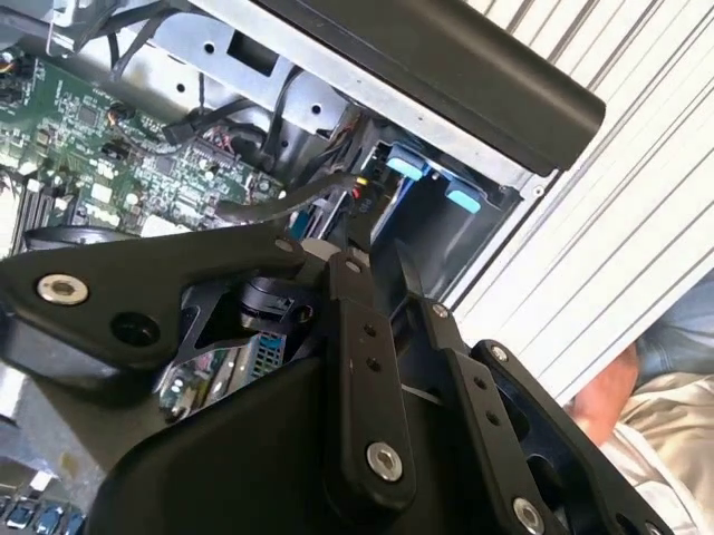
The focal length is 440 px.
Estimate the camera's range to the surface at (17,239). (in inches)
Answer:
13.7 in
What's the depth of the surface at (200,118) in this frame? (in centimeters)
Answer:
29.7 cm
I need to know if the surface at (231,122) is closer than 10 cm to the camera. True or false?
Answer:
False
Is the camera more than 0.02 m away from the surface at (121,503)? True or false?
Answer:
True
